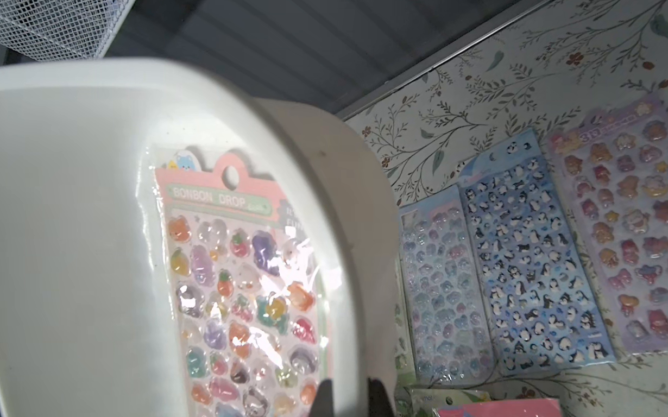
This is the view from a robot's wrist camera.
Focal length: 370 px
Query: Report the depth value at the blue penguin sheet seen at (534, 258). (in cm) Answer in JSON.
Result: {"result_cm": 35.1}
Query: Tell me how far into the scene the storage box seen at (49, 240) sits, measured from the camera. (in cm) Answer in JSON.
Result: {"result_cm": 14.9}
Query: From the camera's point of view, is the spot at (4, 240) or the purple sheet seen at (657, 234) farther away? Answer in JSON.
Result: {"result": "purple sheet seen at (657, 234)"}
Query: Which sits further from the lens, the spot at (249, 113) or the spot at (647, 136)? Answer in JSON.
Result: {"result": "spot at (647, 136)"}
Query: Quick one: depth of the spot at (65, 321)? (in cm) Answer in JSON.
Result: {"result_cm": 16.0}
